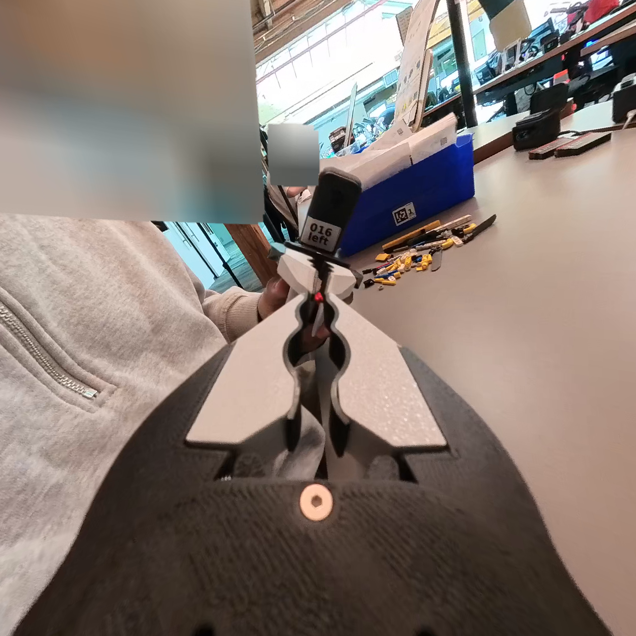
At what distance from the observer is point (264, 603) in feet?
0.128

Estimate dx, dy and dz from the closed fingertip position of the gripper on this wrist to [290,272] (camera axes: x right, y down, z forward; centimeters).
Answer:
(-1.9, -1.7, 3.1)

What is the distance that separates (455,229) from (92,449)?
46.8 centimetres

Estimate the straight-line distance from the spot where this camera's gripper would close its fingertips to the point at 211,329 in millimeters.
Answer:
199

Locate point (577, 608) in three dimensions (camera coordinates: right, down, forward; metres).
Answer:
(0.040, 0.045, 0.041)

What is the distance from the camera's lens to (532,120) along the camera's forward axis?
0.547m

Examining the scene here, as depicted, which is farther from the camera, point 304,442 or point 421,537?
point 304,442

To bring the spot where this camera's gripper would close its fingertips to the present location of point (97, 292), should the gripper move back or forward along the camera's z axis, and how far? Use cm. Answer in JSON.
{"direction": "forward", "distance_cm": 5.1}

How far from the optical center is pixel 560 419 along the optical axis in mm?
154

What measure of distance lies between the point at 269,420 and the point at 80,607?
4.0 cm

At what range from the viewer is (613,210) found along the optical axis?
0.282 metres

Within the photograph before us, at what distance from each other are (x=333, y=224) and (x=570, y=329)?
0.221m

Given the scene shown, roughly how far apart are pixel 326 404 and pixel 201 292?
262 mm

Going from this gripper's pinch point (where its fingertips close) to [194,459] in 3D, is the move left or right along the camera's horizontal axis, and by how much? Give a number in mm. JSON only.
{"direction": "left", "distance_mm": 28}

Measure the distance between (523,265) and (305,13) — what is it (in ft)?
21.530

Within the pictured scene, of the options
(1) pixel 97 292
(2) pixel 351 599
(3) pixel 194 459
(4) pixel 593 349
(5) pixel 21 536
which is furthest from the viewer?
(1) pixel 97 292

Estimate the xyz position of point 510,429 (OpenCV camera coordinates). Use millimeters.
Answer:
(117, 67, 162)

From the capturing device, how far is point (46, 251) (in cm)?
18.7

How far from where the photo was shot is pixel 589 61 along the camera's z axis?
2209mm

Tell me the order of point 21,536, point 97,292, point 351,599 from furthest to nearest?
point 97,292 → point 21,536 → point 351,599

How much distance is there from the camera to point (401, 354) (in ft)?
0.301

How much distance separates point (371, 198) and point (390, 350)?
1.517ft

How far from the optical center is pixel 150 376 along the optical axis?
0.203 m

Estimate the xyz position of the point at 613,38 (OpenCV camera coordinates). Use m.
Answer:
(1.549, -1.461, 1.396)

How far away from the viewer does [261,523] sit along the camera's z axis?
4.7 cm

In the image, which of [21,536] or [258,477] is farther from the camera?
[21,536]

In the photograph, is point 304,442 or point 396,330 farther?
point 396,330
